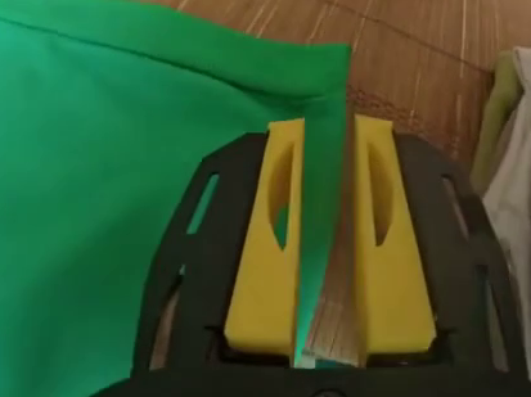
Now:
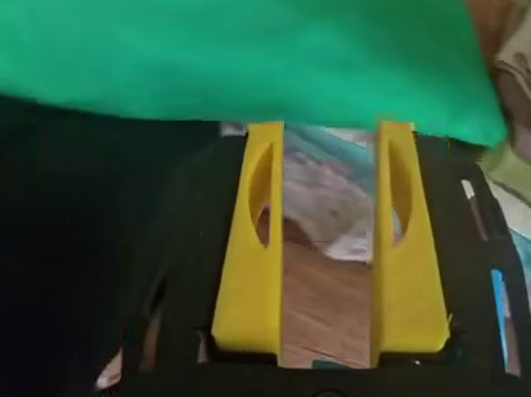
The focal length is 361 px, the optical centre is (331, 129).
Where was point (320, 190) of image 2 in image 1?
hidden
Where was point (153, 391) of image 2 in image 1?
on the gripper
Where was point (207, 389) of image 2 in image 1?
on the gripper
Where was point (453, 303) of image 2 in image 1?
on the gripper
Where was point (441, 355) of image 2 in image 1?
on the gripper
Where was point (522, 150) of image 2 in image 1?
out of view
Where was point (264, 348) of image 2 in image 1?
on the gripper
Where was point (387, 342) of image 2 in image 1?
on the gripper
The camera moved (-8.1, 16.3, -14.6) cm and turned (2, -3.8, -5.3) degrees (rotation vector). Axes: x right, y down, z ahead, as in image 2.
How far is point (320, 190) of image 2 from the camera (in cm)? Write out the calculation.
Match in image 1: hidden, so can't triangulate
Depth by eye ~ 43.1 cm
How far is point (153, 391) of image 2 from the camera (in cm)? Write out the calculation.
Match in image 1: it moves with the camera, so can't triangulate
Depth by eye ~ 4.4 cm
